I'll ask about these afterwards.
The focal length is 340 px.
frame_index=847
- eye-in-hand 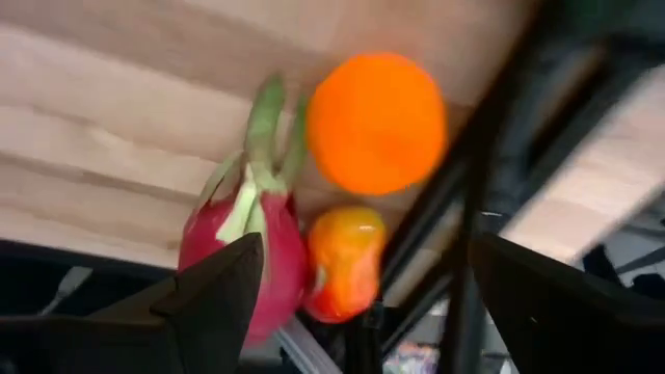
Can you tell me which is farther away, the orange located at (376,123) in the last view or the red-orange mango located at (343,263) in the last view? The red-orange mango.
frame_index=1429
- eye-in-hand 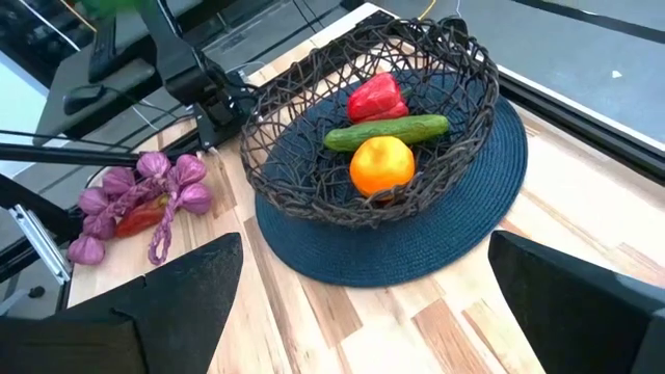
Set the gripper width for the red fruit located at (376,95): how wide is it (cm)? 7.2 centimetres.
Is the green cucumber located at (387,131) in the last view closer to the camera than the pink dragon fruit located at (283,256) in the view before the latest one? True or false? False.
